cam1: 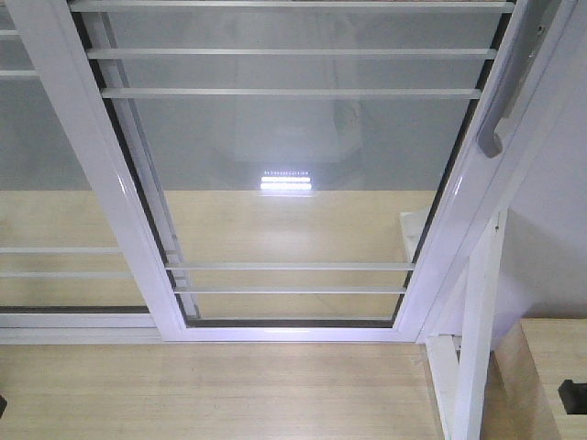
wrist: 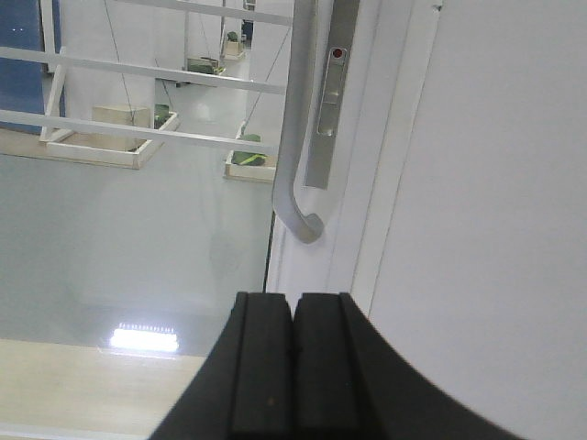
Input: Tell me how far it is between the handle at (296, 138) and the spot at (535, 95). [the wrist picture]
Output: Measured in 3D, the distance from the handle at (296, 138) to the spot at (535, 95) is 0.257 meters.
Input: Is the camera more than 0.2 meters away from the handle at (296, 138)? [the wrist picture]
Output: yes
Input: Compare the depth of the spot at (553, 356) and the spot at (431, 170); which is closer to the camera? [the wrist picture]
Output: Between the spot at (431, 170) and the spot at (553, 356), the nearer to the camera turns out to be the spot at (431, 170).
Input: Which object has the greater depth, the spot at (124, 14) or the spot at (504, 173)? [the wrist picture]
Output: Between the spot at (124, 14) and the spot at (504, 173), the one lying at greater depth is the spot at (504, 173).
